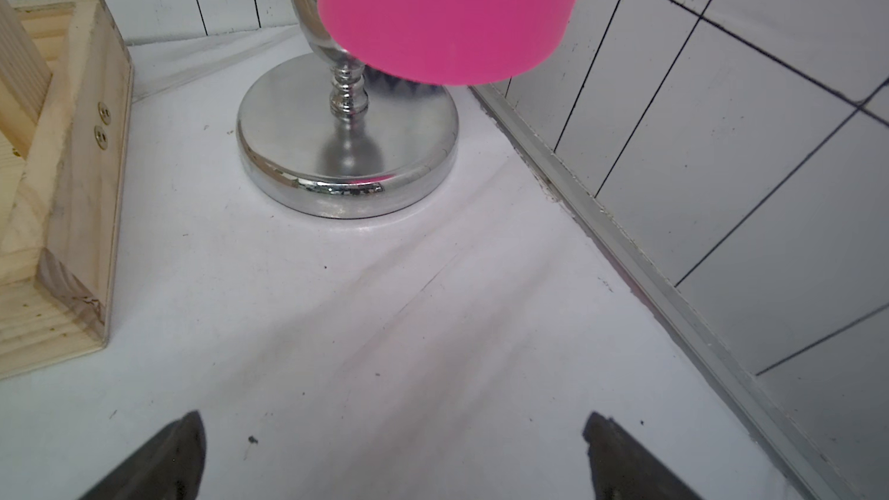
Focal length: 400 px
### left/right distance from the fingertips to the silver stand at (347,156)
Left by 2.8 cm

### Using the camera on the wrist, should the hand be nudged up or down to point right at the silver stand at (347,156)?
Up

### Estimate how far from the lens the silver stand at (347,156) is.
23.4 cm

